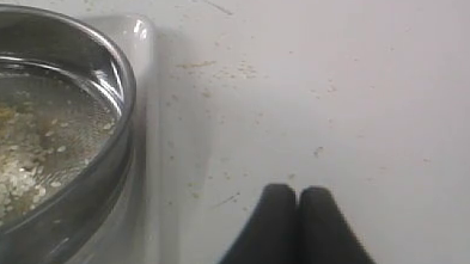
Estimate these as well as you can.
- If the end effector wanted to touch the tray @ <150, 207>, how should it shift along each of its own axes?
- Left by 78 millimeters, down by 109 millimeters, forward by 176 millimeters
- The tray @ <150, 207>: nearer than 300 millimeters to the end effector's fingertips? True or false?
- True
